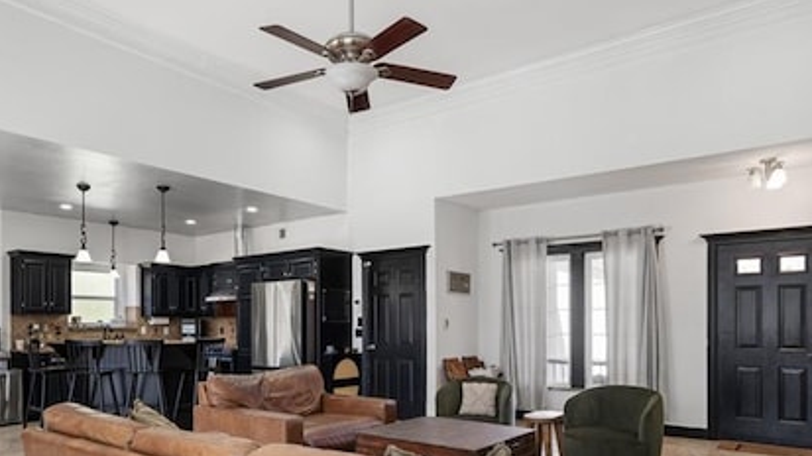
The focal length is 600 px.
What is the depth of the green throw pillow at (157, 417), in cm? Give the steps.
Opposite edges: (132, 402), (180, 429)
Actual span ≈ 26.2 cm
Span in pixels = √((180 − 132)² + (429 − 402)²) = 55 px
Depth = focal length × actual span ÷ span in pixels = 600 × 26.2 ÷ 55 = 285.8 cm
